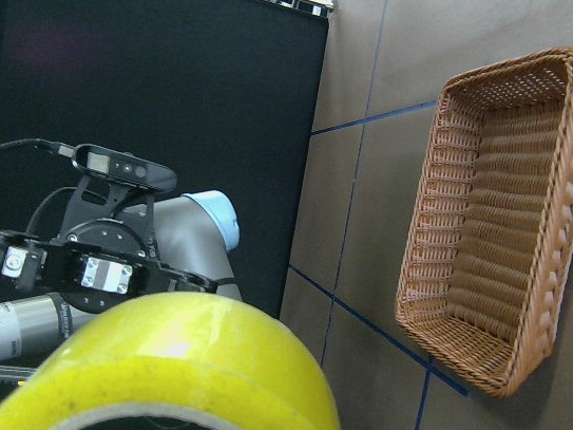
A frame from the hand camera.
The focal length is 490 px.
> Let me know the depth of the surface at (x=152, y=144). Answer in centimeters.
About 134 centimeters.
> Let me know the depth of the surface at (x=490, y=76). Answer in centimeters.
I'd estimate 57 centimeters.
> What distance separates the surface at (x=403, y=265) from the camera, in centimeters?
The depth is 68 centimeters.
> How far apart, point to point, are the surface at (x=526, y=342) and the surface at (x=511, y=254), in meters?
About 0.14 meters apart.
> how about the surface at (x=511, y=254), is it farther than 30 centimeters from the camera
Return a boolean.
true
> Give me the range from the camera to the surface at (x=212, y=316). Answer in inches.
Close to 5 inches.
